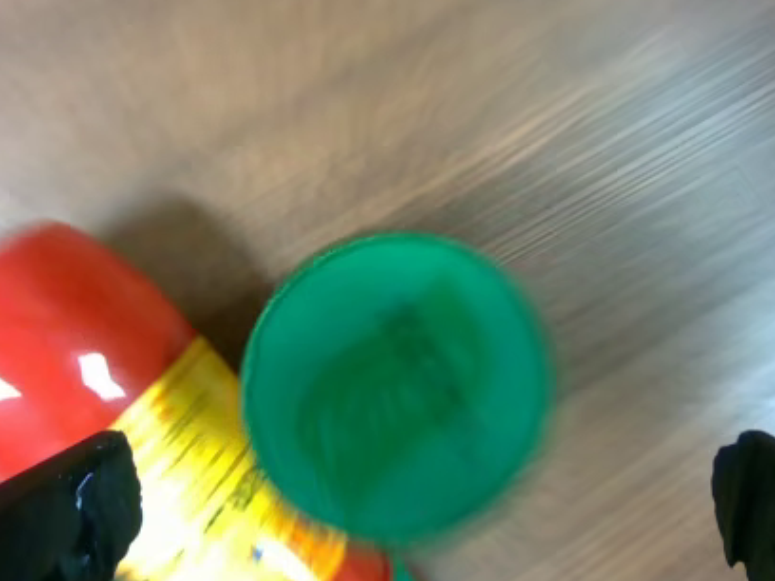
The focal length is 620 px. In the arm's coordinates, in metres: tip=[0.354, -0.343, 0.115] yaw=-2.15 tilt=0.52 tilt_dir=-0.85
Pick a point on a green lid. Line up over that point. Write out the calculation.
Green lid: pixel (399, 374)
Where the gripper would land: (406, 408)
Offset right in the image: about -0.001 m
Offset up in the image: about 0.008 m
Image right, in the arm's axes = (cos(yaw), sin(yaw)) = (cos(-2.15), sin(-2.15)) = (-0.547, -0.837)
Image up, in the arm's axes = (-sin(yaw), cos(yaw)) = (0.837, -0.547)
Move = offset right * image right + offset up * image up = -0.001 * (-0.547, -0.837) + 0.008 * (0.837, -0.547) = (0.007, -0.004) m
Goal = tip + move = (0.354, -0.343) + (0.007, -0.004) = (0.361, -0.347) m
Length of the move = sqrt(0.007^2 + (-0.004)^2) = 0.008 m
Lined up already (within 0.02 m)? 0.008 < 0.02, so yes
